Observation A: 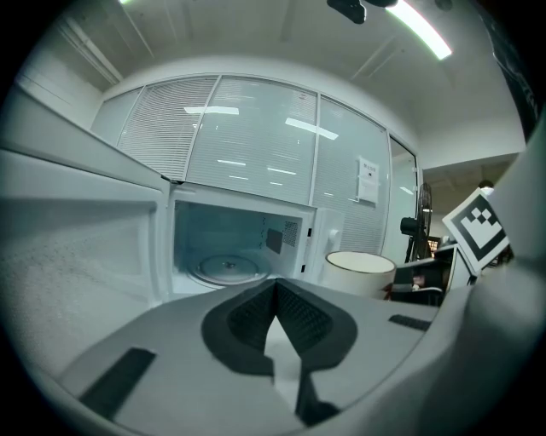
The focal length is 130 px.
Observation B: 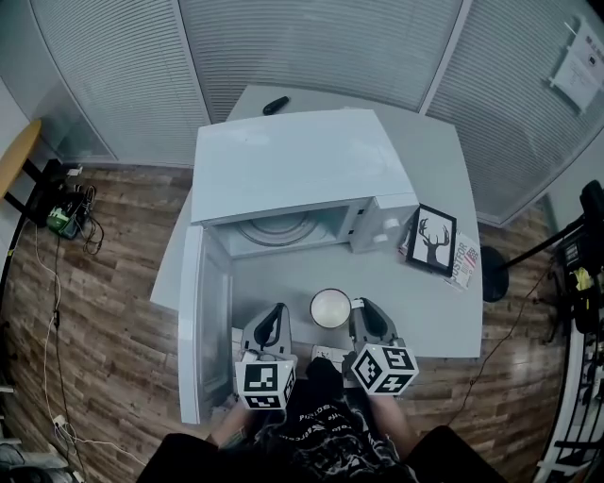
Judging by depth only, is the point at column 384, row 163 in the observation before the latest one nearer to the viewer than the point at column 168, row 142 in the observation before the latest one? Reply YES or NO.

NO.

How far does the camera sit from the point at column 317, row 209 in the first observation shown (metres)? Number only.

0.335

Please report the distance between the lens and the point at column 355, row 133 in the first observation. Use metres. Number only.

1.149

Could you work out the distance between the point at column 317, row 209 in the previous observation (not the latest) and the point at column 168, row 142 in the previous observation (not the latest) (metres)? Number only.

1.371

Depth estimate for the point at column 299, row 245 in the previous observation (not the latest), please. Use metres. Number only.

0.324

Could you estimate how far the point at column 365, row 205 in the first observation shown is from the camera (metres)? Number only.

1.203

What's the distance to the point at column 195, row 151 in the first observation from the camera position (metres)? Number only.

0.924

